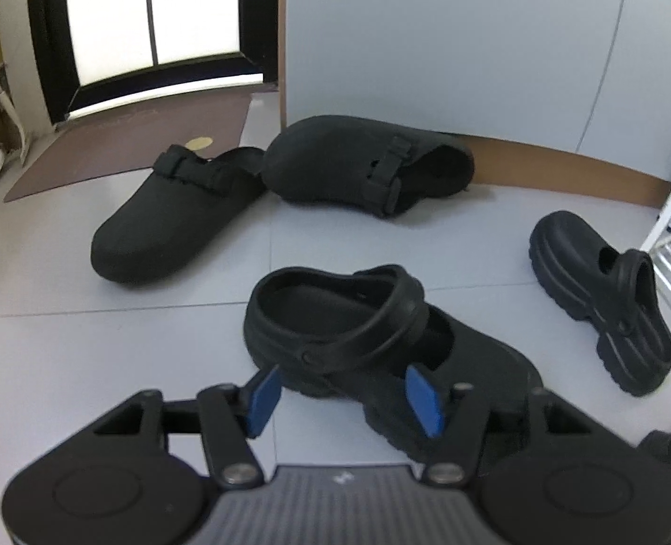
How far does the camera sit from the black clog seen at [384, 356], in centimetres?
Roughly 20.4 cm from the viewpoint.
What's the camera depth reading for the spot at [250, 101], in centimetres?
It's 74.0 cm away.
As seen in the photo, which lies farther from the camera: the spot at [130, 342] or the spot at [345, 82]?
The spot at [345, 82] is farther.
